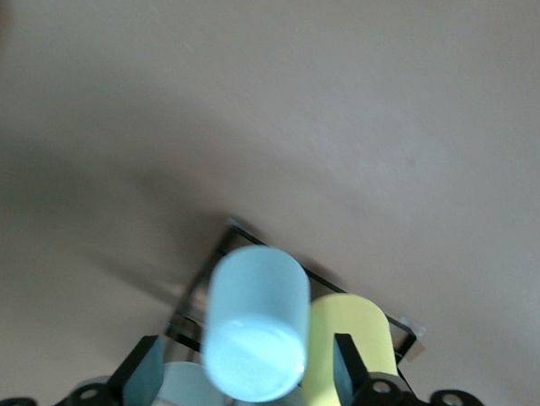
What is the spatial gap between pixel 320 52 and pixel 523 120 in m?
0.201

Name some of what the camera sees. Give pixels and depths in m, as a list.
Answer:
- light blue cup (254,324): 0.191 m

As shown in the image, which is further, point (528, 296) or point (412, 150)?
point (528, 296)

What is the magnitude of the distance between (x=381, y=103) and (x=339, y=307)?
0.184m

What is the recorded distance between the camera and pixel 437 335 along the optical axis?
14.66 inches

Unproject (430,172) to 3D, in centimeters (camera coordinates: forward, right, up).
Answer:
(33.5, 15.3, 2.9)

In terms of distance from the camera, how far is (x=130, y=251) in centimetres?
33.9

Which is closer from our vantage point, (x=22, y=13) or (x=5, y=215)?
(x=22, y=13)

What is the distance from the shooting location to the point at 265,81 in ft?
1.021

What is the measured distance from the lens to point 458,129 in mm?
328

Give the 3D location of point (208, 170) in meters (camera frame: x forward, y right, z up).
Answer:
(0.326, -0.057, 0.030)

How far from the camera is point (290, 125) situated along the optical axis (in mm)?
320

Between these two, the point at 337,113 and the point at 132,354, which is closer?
the point at 132,354

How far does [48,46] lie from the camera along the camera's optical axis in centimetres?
29.8

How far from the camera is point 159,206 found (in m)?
0.331

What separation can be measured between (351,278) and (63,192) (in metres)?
0.288

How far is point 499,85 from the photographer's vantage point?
321 millimetres

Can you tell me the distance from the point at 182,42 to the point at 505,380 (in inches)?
19.11
